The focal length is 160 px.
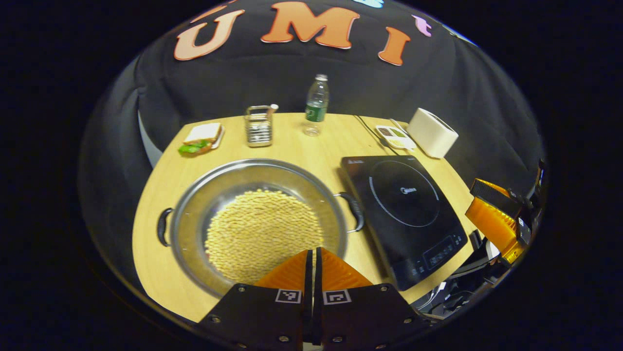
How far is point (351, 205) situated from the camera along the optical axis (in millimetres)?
295

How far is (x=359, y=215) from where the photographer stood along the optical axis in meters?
0.274

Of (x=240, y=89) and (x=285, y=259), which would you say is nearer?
(x=285, y=259)

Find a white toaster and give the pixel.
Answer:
(432, 131)

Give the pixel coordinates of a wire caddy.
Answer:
(259,127)

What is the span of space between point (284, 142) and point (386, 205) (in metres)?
0.332

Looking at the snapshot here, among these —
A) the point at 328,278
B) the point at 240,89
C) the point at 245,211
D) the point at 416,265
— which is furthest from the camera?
the point at 240,89

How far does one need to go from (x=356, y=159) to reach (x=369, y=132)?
288mm

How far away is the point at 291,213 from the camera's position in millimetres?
276

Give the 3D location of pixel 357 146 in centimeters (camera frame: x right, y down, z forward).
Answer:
(14.3, -10.6, 46.0)

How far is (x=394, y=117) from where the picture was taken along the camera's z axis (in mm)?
722

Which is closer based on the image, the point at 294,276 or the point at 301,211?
the point at 294,276

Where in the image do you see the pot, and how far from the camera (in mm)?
(258, 222), 256 mm

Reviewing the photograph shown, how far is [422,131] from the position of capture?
0.472 meters

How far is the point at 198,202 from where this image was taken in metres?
0.220

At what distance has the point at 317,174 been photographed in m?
0.357

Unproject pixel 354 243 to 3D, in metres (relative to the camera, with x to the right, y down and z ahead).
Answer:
(0.078, 0.135, 0.246)

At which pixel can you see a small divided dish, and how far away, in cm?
(395,136), 51.4 cm

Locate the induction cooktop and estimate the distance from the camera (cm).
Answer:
[406, 209], 24.7 cm

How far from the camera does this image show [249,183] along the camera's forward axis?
0.289 meters

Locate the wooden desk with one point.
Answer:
(155,253)

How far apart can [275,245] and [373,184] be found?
8.76 inches

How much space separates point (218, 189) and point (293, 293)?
0.259 meters
